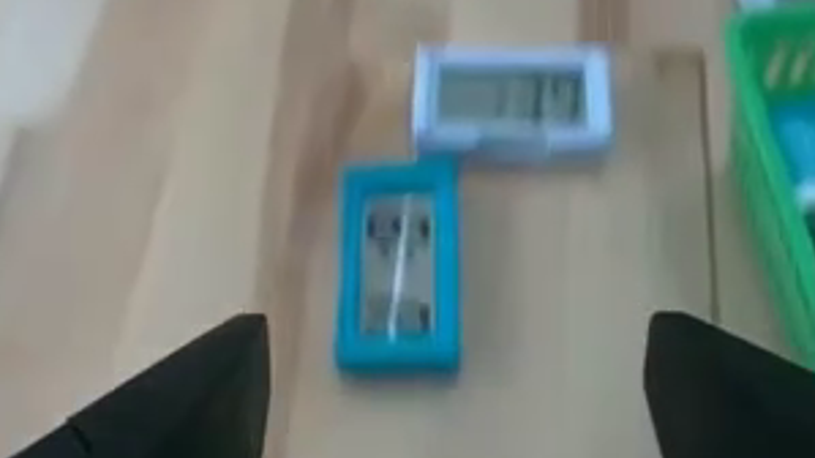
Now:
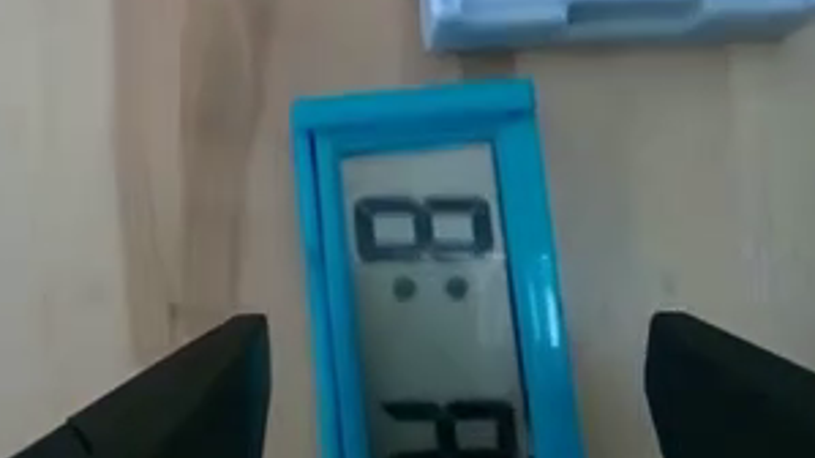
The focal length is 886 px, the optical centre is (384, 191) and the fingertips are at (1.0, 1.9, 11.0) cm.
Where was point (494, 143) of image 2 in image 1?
[435, 191]
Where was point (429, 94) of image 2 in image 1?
[407, 167]
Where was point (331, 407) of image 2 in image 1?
[344, 298]
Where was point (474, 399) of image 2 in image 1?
[410, 301]
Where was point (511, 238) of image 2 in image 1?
[437, 235]
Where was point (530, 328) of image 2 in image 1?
[440, 271]
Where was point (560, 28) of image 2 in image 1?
[476, 148]
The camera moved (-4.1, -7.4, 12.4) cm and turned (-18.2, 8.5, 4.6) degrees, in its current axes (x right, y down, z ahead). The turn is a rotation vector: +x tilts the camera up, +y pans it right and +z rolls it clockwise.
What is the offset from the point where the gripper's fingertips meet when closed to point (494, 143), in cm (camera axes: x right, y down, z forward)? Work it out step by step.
Same point in image 1: (435, 191)
Lens distortion: small
With the camera's turn undone = (435, 191) rotated by (18.2, -8.5, -4.6) degrees = (289, -100)
Disparity in y = -100 - 143 = -243 px
Pixels from centre = -100 - 191 = -291 px
Depth = (focal length * move down - pixels from centre * move ahead) / disparity = (886 * (-7.4) - (-291) * 12.4) / (-243) = (-6556.4 - (-3608.4)) / (-243) = -2948 / (-243) = 12.1 cm
Right of the camera = (x - centre x) * depth / focal length = (494 - 384) * 12.1 / 886 = 1.5 cm
Down from the camera = (y - centre y) * depth / focal length = (143 - 191) * 12.1 / 886 = -0.7 cm
Offset = (right, down, depth) - fingertips = (1.5, -0.7, 12.1) - (1.0, 1.9, 11.0) = (0.5, -2.6, 1.1) cm
Between the fingers? no
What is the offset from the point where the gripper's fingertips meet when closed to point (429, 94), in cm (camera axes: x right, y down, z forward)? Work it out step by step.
Same point in image 1: (407, 167)
Lens distortion: small
With the camera's turn undone = (407, 167) rotated by (18.2, -8.5, -4.6) degrees = (257, -125)
Disparity in y = -125 - 94 = -219 px
Pixels from centre = -125 - 191 = -316 px
Depth = (focal length * move down - pixels from centre * move ahead) / disparity = (886 * (-7.4) - (-316) * 12.4) / (-219) = (-6556.4 - (-3918.4)) / (-219) = -2638 / (-219) = 12.0 cm
Right of the camera = (x - centre x) * depth / focal length = (429 - 384) * 12.0 / 886 = 0.6 cm
Down from the camera = (y - centre y) * depth / focal length = (94 - 191) * 12.0 / 886 = -1.3 cm
Offset = (right, down, depth) - fingertips = (0.6, -1.3, 12.0) - (1.0, 1.9, 11.0) = (-0.4, -3.2, 1.0) cm
Between the fingers? no
